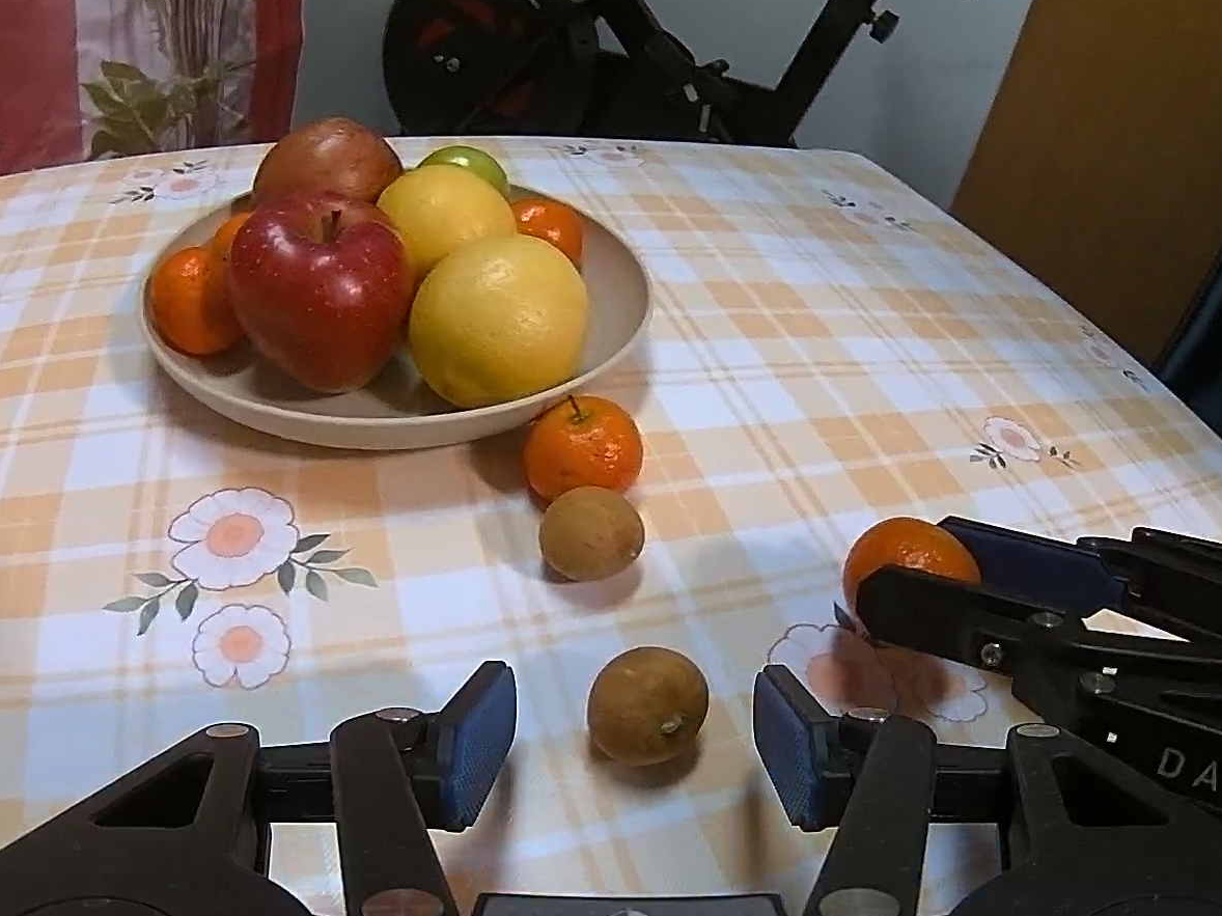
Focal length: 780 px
If the red apple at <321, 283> were knocked straight sideways toward the closer of the photo's left and right edges, which edge would it head for, left or right?
a. left
b. right
a
When the tangerine at <903, 540> is pulled away from the red apple, which side of the tangerine at <903, 540> goes last, right or left?
a. left
b. right
a
The left gripper takes the small brown fruit at <648, 700> and the right gripper takes the red apple, both held across their width. Which gripper is opened further, right arm or left arm?
a. left arm
b. right arm
b
Should the robot plan a narrower path for the small brown fruit at <648, 700> than for the red apple?
a. no
b. yes
b
A pointer held at the small brown fruit at <648, 700> should indicate the tangerine at <903, 540>. Which way in the image does it aim horizontally, left or right?
a. left
b. right
b
